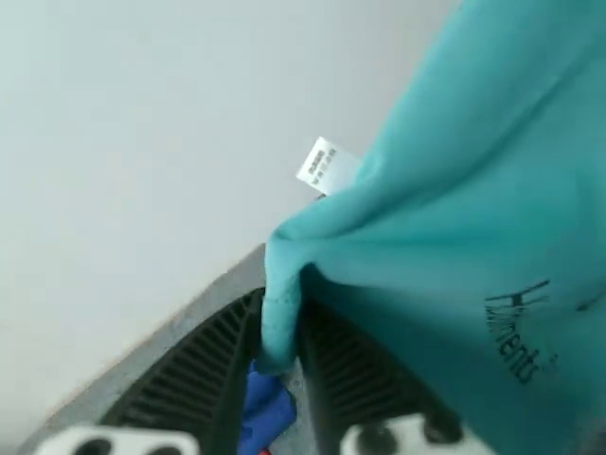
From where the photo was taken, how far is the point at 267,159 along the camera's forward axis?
58.6 centimetres

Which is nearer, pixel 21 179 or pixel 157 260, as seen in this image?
pixel 21 179

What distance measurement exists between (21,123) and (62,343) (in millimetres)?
303

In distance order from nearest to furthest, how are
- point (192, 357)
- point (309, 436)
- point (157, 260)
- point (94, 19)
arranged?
1. point (192, 357)
2. point (309, 436)
3. point (94, 19)
4. point (157, 260)

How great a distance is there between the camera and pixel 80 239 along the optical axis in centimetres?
54.9

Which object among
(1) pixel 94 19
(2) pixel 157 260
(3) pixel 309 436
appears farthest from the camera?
(2) pixel 157 260

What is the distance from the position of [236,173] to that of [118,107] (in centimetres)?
16.2

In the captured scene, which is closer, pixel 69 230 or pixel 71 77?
pixel 71 77

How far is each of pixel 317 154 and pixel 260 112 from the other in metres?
0.10

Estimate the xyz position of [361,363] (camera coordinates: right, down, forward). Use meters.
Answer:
(0.014, 0.032, 0.101)

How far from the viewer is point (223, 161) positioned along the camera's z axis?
566 mm

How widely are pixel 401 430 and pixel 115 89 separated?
519mm

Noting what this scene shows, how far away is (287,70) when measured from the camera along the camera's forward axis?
1.805ft

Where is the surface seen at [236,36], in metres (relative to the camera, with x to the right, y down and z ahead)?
(-0.078, -0.231, 0.516)

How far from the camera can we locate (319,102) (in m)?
0.58

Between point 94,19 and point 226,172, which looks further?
point 226,172

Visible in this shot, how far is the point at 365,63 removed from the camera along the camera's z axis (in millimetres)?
580

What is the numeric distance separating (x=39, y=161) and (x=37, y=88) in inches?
3.24

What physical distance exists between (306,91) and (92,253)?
35.2 cm

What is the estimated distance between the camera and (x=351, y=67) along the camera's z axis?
57.6 centimetres

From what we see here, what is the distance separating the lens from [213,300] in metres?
0.61

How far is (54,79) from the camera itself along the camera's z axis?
0.47 m

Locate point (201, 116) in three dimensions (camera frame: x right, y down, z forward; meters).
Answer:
(-0.125, -0.140, 0.534)
